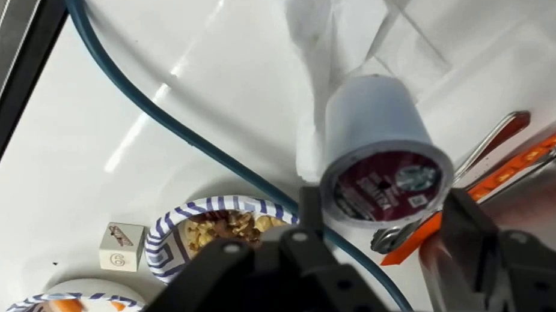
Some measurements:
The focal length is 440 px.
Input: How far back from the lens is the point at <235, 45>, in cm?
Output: 28.5
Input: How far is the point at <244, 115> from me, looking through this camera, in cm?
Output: 32.1
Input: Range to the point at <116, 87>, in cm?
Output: 30.7
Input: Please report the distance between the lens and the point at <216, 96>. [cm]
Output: 31.1
